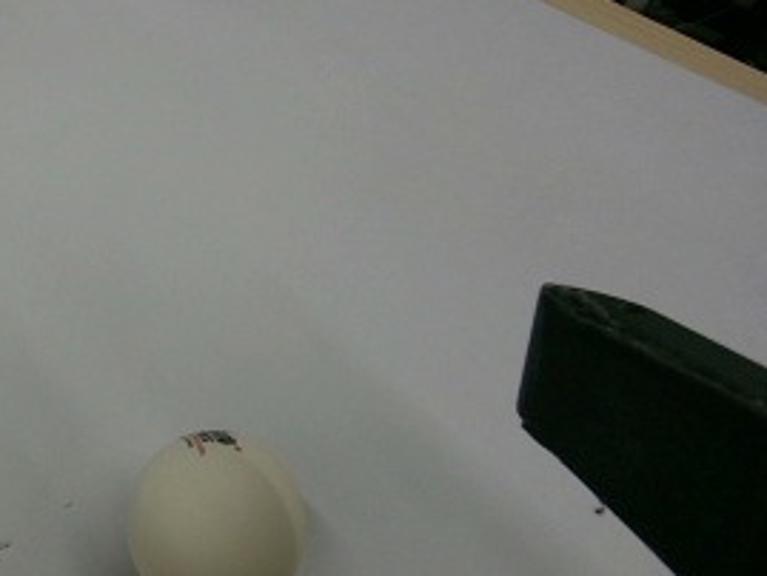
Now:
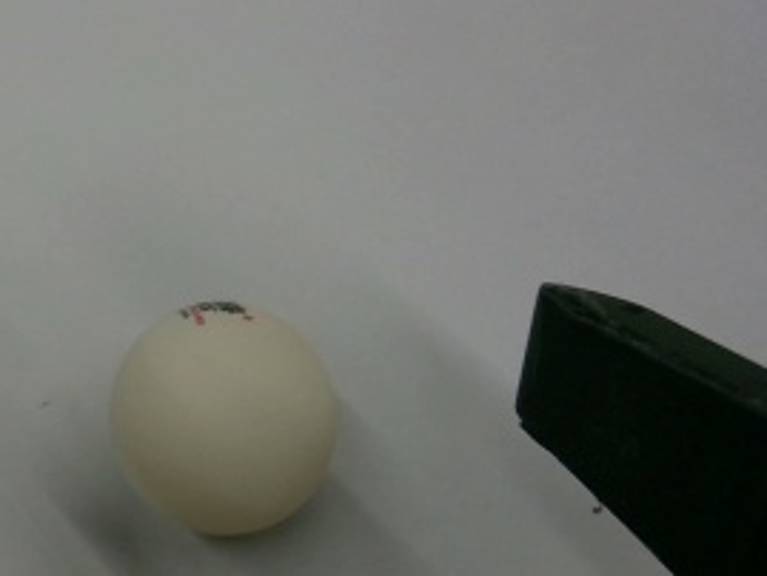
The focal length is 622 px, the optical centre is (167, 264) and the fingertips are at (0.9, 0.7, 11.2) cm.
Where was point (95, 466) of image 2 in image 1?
[111, 561]
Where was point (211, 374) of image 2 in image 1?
[209, 497]
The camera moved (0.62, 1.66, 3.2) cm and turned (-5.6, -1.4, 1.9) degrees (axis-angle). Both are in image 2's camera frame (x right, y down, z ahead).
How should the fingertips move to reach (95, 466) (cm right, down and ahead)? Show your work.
Match in image 1: (111, 561)
Lens distortion: small
Without the rotation = (111, 561) rotated by (5.6, 1.4, -1.9) degrees = (137, 490)
Disparity in x = 137 − 95 = 42 px
Pixels from centre = 137 − 167 = -30 px
Depth = (focal length × move right − pixels from centre × move ahead) ÷ disparity = (622 × 0.62 − (-30) × 3.2) ÷ 42 = (385.64 − (-96)) ÷ 42 = 481.64 ÷ 42 = 11.5 cm
Right of the camera = (x − centre x) × depth ÷ focal length = (95 − 167) × 11.5 ÷ 622 = -1.3 cm
Down from the camera = (y − centre y) × depth ÷ focal length = (466 − 264) × 11.5 ÷ 622 = 3.7 cm
From the fingertips = (right, down, depth) − fingertips = (-1.3, 3.7, 11.5) − (0.9, 0.7, 11.2) = (-2.2, 3.0, 0.3) cm
Between the fingers? no
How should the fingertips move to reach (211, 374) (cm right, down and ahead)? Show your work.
Match in image 1: (209, 497)
Lens distortion: small
Without the rotation = (209, 497) rotated by (5.6, 1.4, -1.9) degrees = (229, 429)
Disparity in y = 429 − 374 = 55 px
Pixels from centre = 429 − 264 = 165 px
Depth = (focal length × move down − pixels from centre × move ahead) ÷ disparity = (622 × 1.66 − 165 × 3.2) ÷ 55 = (1032.52 − 528) ÷ 55 = 504.52 ÷ 55 = 9.2 cm
Right of the camera = (x − centre x) × depth ÷ focal length = (211 − 167) × 9.2 ÷ 622 = 0.7 cm
Down from the camera = (y − centre y) × depth ÷ focal length = (374 − 264) × 9.2 ÷ 622 = 1.6 cm
From the fingertips = (right, down, depth) − fingertips = (0.7, 1.6, 9.2) − (0.9, 0.7, 11.2) = (-0.2, 0.9, -2.0) cm
Between the fingers? yes
